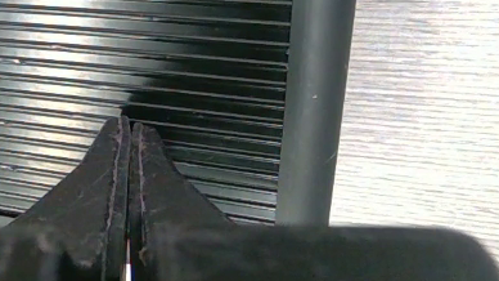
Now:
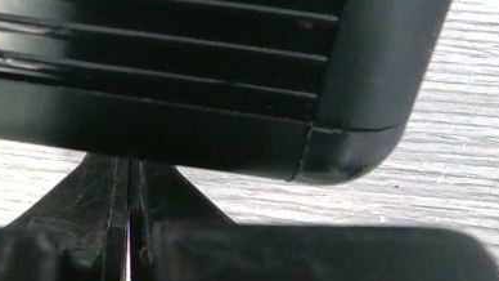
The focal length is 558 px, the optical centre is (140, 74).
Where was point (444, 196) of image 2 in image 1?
out of view
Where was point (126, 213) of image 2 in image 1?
on the gripper
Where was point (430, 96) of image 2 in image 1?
hidden
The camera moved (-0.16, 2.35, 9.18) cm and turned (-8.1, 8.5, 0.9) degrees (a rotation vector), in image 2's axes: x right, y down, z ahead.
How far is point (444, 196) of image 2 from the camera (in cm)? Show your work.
Same point in image 1: out of view, so can't triangulate
Depth by eye ~ 14.7 cm
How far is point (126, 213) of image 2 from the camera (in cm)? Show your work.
Same point in image 1: it moves with the camera, so can't triangulate
Depth by eye ~ 8.8 cm
